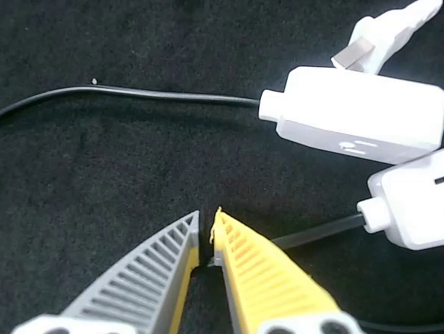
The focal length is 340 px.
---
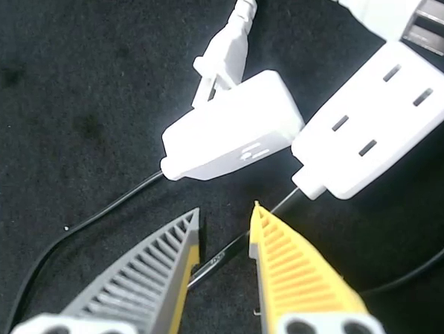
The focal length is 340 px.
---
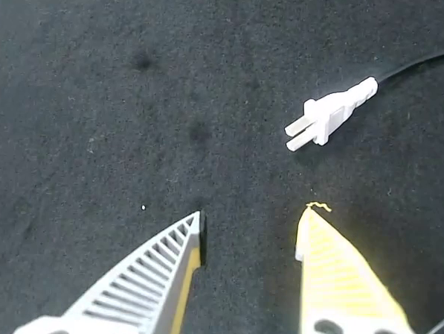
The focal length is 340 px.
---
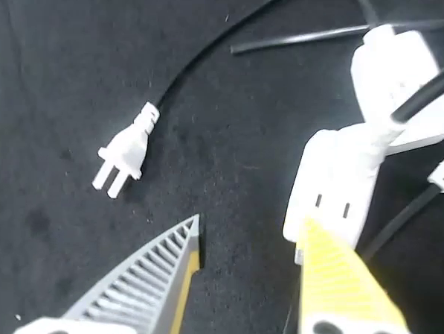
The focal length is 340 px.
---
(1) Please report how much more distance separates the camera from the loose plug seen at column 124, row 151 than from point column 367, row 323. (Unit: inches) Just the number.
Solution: 3.8
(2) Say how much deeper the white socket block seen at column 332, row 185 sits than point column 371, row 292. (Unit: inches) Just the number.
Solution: 2.3
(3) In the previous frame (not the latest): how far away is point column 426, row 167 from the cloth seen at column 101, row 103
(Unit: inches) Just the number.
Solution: 7.2
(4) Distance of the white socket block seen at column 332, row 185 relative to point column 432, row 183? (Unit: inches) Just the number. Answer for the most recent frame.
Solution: 1.8
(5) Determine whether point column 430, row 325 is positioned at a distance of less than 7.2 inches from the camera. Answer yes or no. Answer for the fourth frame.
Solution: yes
